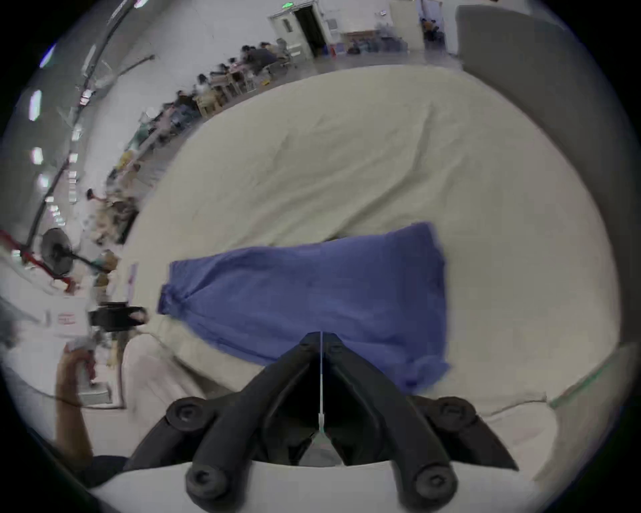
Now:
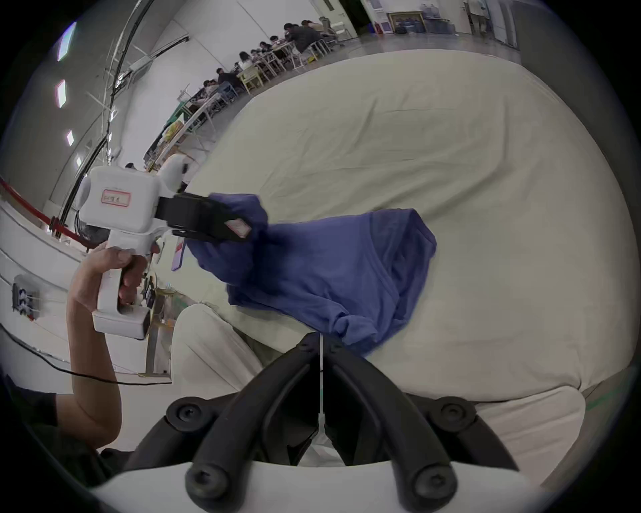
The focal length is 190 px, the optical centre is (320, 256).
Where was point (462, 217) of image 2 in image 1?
[363, 233]
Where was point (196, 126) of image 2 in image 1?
[154, 150]
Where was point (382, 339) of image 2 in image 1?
hidden
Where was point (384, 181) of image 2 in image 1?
[288, 207]
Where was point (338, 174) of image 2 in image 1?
[250, 204]
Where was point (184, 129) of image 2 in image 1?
[133, 160]
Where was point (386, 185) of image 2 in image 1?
[289, 211]
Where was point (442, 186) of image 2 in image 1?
[344, 203]
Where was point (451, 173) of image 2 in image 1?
[356, 188]
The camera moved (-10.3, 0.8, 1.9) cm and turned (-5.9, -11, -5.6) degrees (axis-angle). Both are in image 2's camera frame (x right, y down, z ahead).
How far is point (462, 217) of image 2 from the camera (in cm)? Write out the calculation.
Match in image 1: (363, 233)
Lens distortion: too large to triangulate
Estimated depth ≈ 24.4 cm
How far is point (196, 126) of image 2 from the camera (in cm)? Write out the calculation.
Match in image 1: (154, 150)
Lens distortion: too large to triangulate
Estimated depth ≈ 559.9 cm
